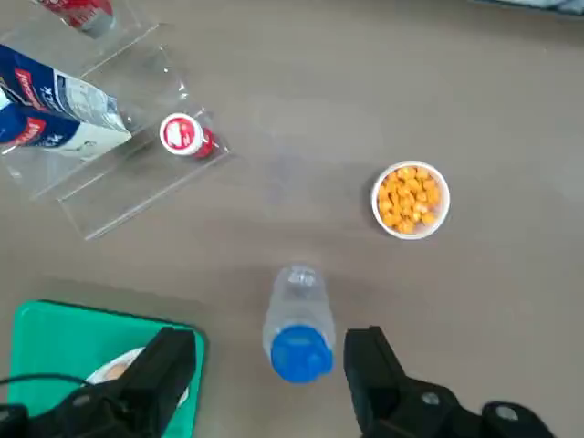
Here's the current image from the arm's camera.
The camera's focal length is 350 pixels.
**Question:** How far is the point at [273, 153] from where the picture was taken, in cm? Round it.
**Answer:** 59 centimeters.

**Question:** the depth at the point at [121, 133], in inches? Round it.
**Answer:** Roughly 19 inches.

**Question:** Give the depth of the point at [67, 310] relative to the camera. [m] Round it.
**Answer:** 0.61 meters.

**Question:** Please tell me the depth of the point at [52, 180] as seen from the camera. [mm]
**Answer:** 598 millimeters from the camera.

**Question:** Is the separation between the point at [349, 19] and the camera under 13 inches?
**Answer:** No.

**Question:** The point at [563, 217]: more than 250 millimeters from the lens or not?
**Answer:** Yes.

